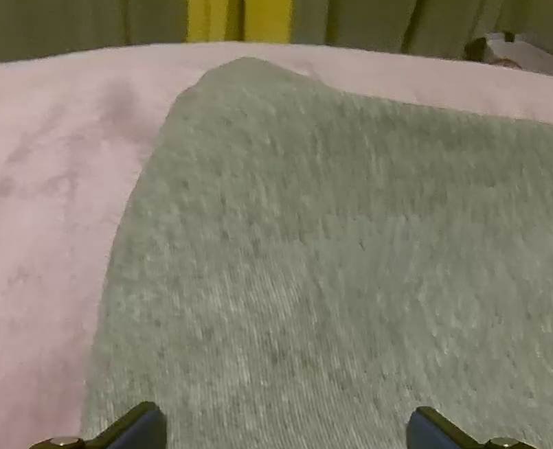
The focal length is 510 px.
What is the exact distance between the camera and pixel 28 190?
29.3 cm

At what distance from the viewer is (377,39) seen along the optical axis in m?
1.226

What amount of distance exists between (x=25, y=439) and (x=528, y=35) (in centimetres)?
148.4

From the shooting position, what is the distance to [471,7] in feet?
3.940

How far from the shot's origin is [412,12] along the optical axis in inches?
46.57

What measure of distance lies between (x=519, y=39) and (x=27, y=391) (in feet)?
4.754

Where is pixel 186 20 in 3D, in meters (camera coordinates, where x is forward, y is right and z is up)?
(1.137, -0.207, 0.483)

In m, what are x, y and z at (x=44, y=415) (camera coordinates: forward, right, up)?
(0.180, -0.093, -0.073)

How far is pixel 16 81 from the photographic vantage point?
43.5cm

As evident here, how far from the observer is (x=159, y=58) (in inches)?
18.36

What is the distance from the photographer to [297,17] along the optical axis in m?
1.132

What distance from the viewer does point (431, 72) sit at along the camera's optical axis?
47.2 centimetres

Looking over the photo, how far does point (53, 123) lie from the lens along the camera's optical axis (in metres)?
0.364

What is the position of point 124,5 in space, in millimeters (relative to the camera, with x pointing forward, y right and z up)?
(1098, -348, 520)

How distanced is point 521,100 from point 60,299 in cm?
42.5

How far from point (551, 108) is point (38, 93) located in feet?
1.544
